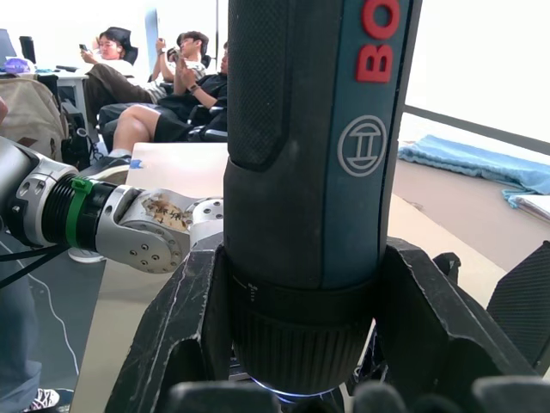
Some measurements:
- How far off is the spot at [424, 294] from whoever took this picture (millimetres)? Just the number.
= 63
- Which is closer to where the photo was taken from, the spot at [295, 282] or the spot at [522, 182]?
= spot at [295, 282]
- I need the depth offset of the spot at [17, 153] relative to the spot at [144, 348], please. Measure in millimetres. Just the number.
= 197
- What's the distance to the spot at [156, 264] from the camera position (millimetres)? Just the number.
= 274
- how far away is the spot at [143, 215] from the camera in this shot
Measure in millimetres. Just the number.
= 263
